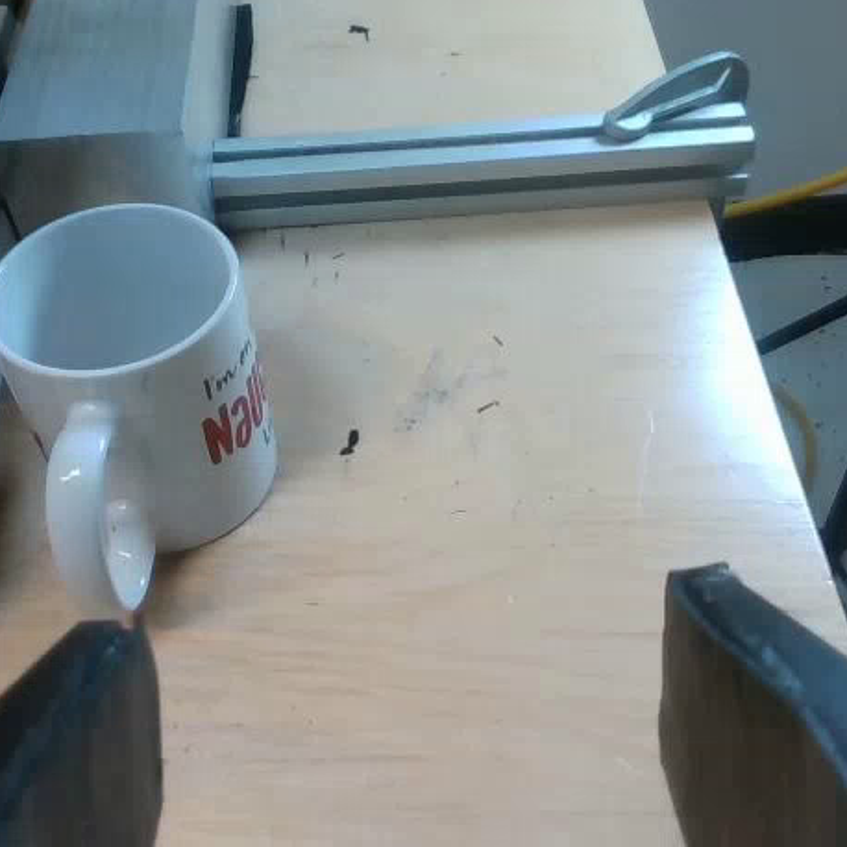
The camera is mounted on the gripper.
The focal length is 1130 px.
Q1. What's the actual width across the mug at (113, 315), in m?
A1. 0.074 m

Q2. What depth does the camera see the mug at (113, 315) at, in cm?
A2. 41.2 cm

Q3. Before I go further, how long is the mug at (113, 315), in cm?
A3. 12.2 cm

